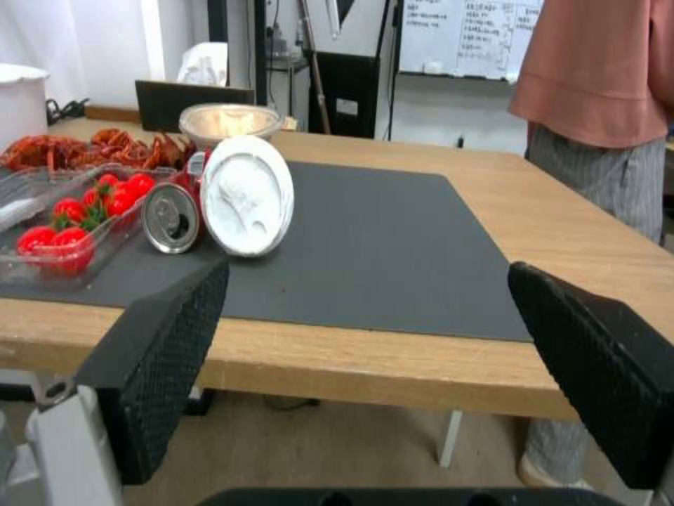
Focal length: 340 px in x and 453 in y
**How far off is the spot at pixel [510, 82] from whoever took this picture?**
About 2.518 m

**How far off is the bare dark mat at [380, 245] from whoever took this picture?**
About 0.378 m

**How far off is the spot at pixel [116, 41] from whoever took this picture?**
About 0.749 m

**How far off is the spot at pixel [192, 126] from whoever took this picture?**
About 0.498 m

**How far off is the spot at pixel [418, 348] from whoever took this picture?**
About 0.250 m

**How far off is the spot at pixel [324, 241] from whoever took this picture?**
About 0.376 m

